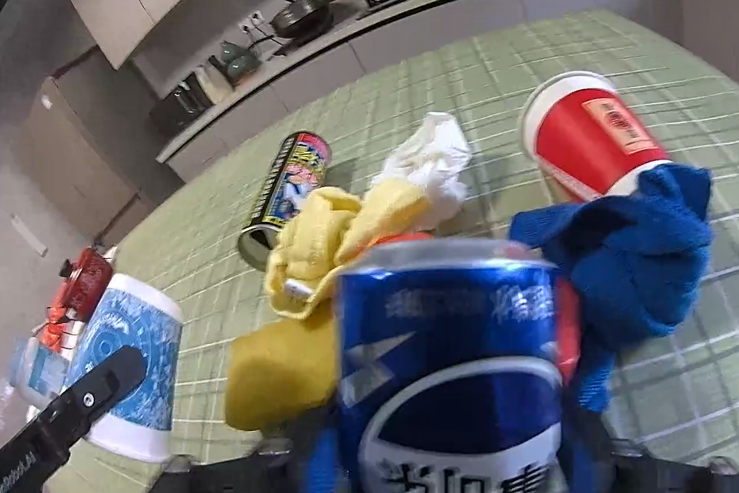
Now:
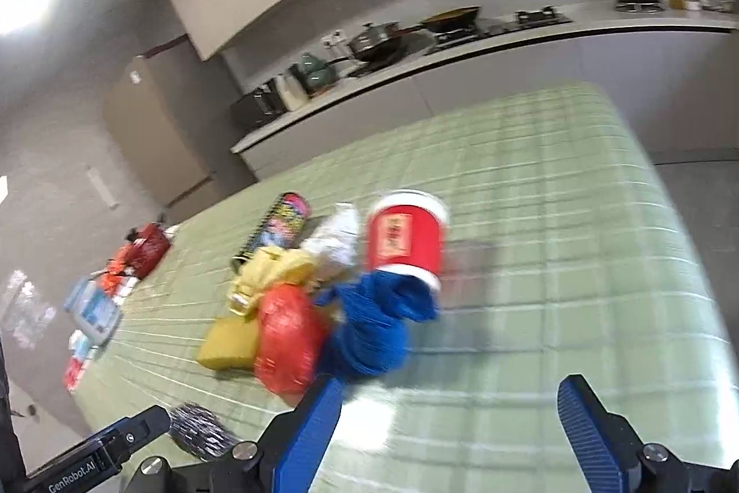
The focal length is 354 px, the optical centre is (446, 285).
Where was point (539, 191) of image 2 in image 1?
[663, 99]
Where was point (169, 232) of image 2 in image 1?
[108, 257]
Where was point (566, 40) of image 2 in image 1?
out of view
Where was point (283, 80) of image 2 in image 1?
[204, 72]
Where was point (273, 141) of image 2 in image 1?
[202, 138]
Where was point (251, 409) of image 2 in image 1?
hidden
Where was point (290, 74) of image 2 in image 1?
[210, 65]
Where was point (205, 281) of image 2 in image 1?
[180, 292]
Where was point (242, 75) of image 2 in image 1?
[156, 79]
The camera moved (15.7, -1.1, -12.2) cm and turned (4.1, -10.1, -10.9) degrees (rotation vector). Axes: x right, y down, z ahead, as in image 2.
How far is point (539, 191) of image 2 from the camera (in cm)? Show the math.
In image 1: (663, 99)
Lens distortion: too large to triangulate
Depth by eye ≈ 31.8 cm
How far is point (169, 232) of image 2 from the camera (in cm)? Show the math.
In image 1: (108, 257)
Lens distortion: too large to triangulate
Depth by eye ≈ 85.7 cm
